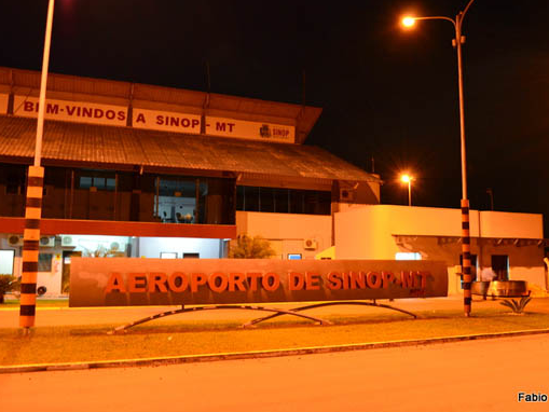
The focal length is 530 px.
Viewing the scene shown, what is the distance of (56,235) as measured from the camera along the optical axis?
28.4 m

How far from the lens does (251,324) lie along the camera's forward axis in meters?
13.7

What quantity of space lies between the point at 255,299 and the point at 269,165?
18.5 metres

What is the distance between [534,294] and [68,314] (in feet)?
80.2

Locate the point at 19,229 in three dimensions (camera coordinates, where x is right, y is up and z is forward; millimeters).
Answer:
(-12314, -1120, 26048)

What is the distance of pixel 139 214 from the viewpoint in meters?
29.5

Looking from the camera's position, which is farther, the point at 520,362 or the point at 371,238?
the point at 371,238

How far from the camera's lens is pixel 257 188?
32.8 metres

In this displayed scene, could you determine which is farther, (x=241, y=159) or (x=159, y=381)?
(x=241, y=159)

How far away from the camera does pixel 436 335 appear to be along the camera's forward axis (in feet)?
38.4

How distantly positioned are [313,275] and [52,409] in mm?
8637

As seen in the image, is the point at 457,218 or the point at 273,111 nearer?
the point at 457,218

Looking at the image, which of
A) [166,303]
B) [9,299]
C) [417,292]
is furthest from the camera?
[9,299]

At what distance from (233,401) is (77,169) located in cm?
2472

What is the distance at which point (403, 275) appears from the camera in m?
15.0

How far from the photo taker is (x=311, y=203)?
3397cm

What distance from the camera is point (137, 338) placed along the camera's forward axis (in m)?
11.5

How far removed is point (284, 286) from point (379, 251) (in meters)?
15.7

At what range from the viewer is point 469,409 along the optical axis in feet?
19.1

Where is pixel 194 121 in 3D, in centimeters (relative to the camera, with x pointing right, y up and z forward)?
(-539, 573, 3592)

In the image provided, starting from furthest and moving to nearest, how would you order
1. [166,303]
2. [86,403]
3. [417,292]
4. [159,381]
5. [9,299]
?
[9,299], [417,292], [166,303], [159,381], [86,403]

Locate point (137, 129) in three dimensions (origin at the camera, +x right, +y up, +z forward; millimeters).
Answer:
(-8812, 4900, 34350)

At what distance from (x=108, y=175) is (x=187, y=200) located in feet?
17.1
